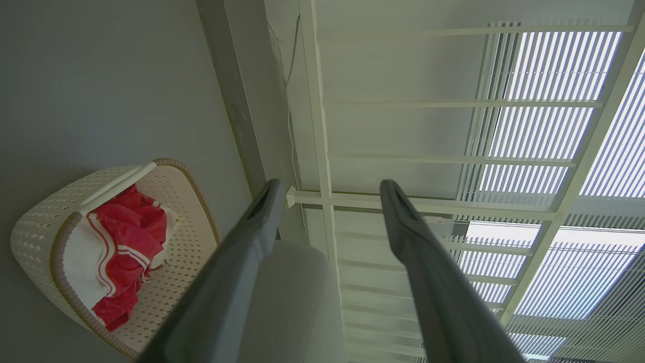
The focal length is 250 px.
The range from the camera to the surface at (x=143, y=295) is 449 mm.
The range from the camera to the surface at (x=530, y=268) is 970 mm.
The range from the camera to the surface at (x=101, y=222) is 345 mm.
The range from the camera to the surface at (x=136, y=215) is 400 mm.
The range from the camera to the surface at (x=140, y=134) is 460 mm.
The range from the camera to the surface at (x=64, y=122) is 338 mm.
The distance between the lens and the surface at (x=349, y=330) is 1442 mm.
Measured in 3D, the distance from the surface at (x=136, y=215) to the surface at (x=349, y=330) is 1438 mm.
